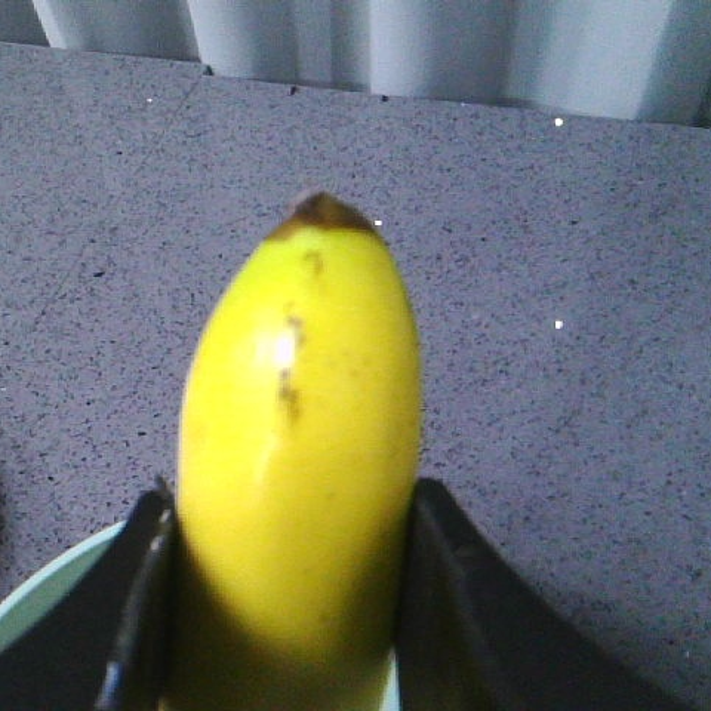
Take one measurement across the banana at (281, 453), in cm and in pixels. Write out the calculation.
Real span ≈ 3.1 cm
Edges: (180, 447), (415, 463)
Span in the image = √((415 − 180)² + (463 − 447)²) = 236 px
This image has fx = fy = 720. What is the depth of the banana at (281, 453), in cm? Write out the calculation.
Depth = focal length × real span ÷ span in the image = 720 × 3.1 ÷ 236 = 9.5 cm
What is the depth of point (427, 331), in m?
0.368
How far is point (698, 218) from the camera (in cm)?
38.7
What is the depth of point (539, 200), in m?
0.410
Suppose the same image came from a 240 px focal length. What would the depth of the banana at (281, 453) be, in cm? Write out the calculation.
Depth = focal length × real span ÷ span in the image = 240 × 3.1 ÷ 236 = 3.2 cm
